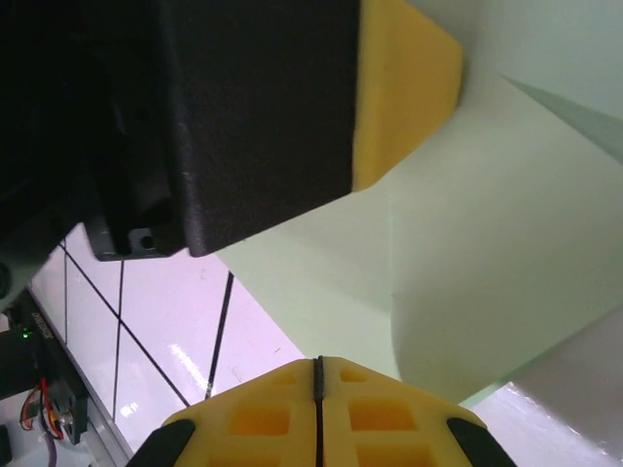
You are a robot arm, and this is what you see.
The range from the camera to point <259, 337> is 16 centimeters.
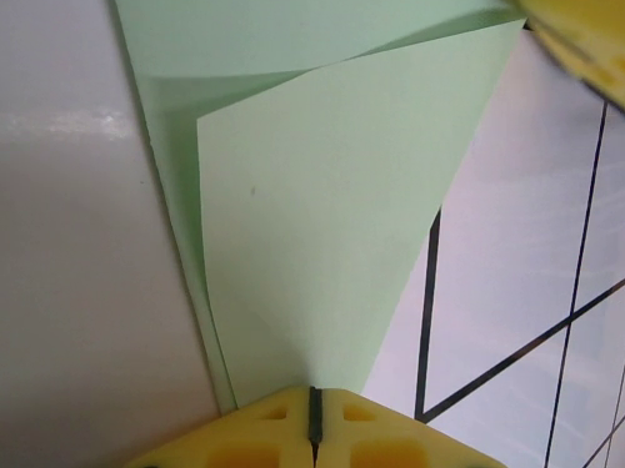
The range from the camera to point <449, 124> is 11 centimeters.
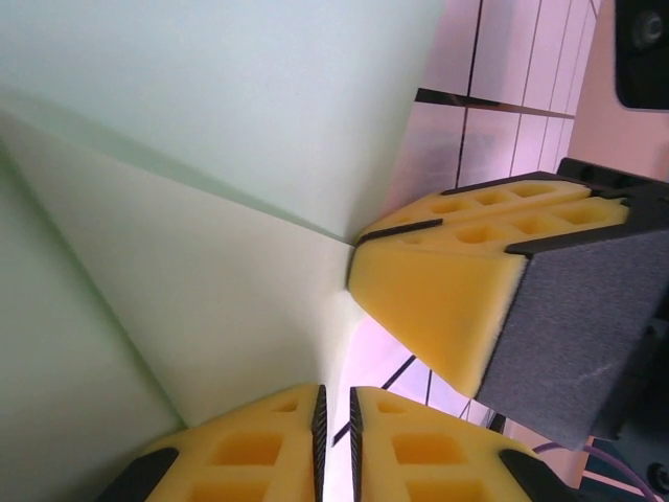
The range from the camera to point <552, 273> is 8 centimeters.
